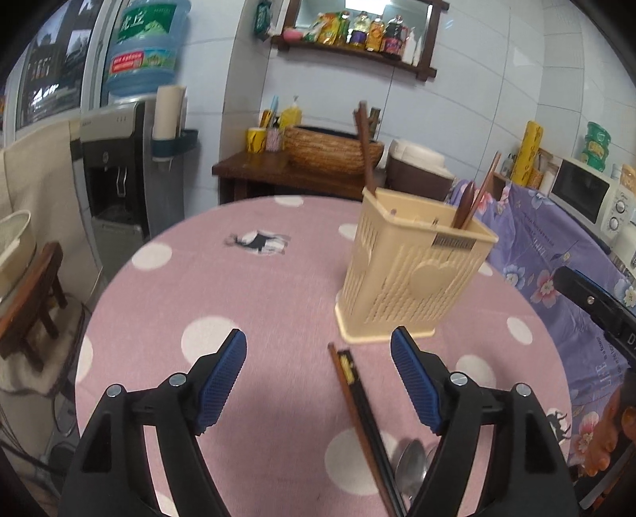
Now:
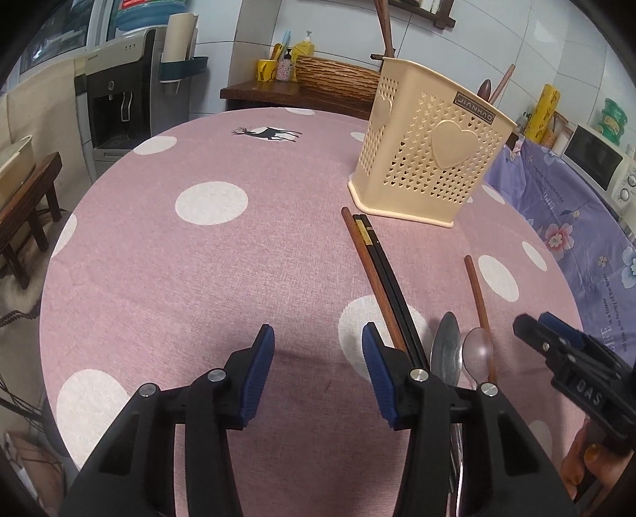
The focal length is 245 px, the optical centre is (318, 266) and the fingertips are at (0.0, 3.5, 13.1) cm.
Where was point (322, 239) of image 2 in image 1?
[311, 380]
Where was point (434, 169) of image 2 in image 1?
[413, 299]
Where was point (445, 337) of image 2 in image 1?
[412, 453]
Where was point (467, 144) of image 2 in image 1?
[446, 276]
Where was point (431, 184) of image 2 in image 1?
[411, 309]
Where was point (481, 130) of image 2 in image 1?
[459, 260]
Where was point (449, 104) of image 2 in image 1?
[428, 247]
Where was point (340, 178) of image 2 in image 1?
[327, 301]
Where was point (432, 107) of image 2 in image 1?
[410, 254]
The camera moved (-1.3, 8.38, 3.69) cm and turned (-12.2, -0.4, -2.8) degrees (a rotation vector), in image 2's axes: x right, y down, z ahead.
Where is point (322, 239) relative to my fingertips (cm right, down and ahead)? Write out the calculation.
In image 1: (311, 380)
Lens distortion: too large to triangulate
Depth ≈ 20.0 cm
Right of the camera = (x − centre x) × depth / focal length = (322 − 318) × 20.0 / 245 = 0.3 cm
Down from the camera = (y − centre y) × depth / focal length = (239 − 266) × 20.0 / 245 = -2.2 cm
From the fingertips = (right, down, depth) − fingertips = (0.3, -2.2, 20.0) − (0.0, 3.5, 13.1) = (0.3, -5.7, 6.9) cm
Between the fingers? no
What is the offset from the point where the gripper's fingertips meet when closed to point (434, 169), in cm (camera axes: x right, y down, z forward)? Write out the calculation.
In image 1: (413, 299)
Lens distortion: too large to triangulate
Depth ≈ 20.5 cm
Right of the camera ≈ 11.2 cm
Down from the camera ≈ -9.5 cm
From the fingertips = (right, down, depth) − fingertips = (11.2, -9.5, 20.5) − (0.0, 3.5, 13.1) = (11.2, -13.0, 7.4) cm
Between the fingers? no
